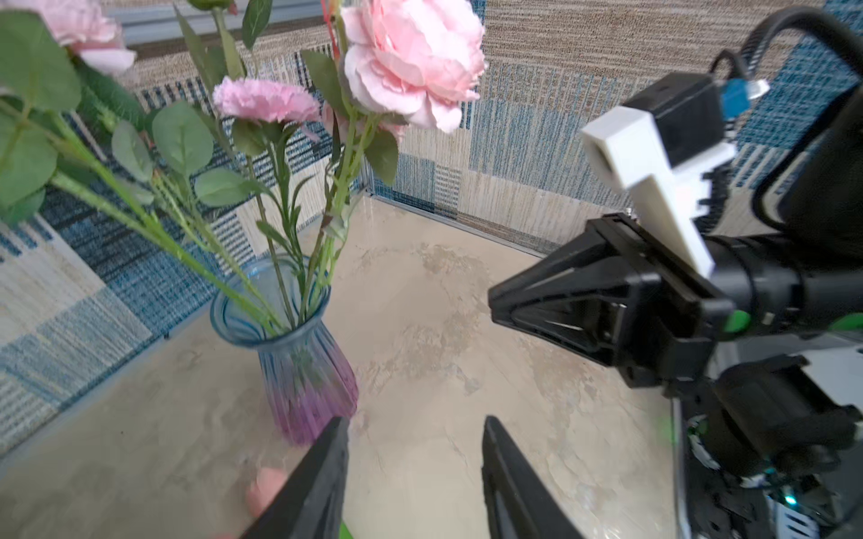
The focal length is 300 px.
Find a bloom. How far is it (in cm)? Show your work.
Position in the image: (415, 60)
Opposite edges: (344, 66), (485, 66)
Apparent size = 485 - 344 = 141 px
Actual size: about 6.9 cm
Depth = focal length * actual size / apparent size = 300 * 6.9 / 141 = 14.7 cm
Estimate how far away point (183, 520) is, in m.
0.33
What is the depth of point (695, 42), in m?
0.41
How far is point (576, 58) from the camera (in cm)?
48.0
